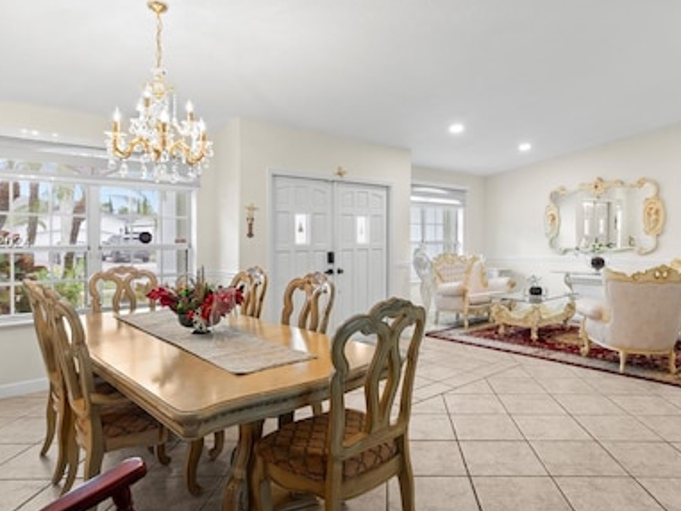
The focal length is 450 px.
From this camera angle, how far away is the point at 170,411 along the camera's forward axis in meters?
1.48

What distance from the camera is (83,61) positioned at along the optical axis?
10.5ft

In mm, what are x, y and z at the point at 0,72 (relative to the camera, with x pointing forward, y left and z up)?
(3250, 2299, 1258)

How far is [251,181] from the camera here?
14.7ft

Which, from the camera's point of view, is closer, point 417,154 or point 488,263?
point 417,154

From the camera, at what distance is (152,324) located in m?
2.80

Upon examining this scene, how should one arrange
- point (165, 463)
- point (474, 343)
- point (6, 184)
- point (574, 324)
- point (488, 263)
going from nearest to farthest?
point (165, 463) < point (6, 184) < point (474, 343) < point (574, 324) < point (488, 263)

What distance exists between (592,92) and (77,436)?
16.4 feet

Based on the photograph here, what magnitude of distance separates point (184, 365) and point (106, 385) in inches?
35.3

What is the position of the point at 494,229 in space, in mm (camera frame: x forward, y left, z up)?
(7779, -2730, 465)

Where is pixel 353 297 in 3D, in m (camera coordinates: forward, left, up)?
(5.53, -0.18, -0.50)

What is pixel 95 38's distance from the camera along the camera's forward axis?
9.53ft

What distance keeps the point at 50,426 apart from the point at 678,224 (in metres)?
6.84

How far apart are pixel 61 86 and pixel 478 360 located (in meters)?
4.27

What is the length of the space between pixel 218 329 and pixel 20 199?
2380 millimetres

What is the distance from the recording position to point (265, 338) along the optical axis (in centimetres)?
240

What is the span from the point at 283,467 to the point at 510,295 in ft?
18.3

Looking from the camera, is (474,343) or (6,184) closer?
(6,184)

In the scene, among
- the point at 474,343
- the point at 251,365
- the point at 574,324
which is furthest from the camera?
the point at 574,324

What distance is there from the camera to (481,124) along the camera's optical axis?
5115 millimetres

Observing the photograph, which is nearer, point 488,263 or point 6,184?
point 6,184

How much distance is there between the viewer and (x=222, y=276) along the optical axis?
15.3ft

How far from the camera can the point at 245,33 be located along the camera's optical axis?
116 inches
